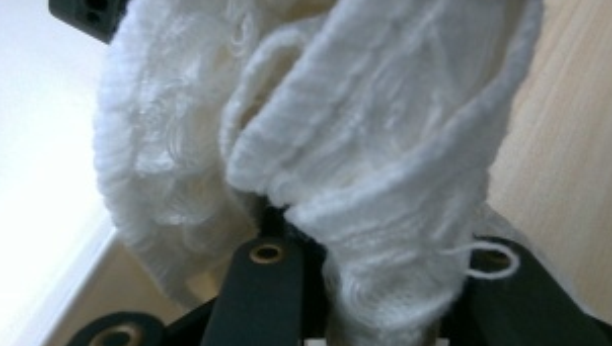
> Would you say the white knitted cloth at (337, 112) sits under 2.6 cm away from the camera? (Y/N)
N
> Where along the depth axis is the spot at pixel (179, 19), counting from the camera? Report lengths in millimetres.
68 mm
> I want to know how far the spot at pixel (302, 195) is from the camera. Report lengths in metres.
0.066 m
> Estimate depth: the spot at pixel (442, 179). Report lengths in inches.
2.4 in
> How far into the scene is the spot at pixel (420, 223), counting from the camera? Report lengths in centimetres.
6.3 cm
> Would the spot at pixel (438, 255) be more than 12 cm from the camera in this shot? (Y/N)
N
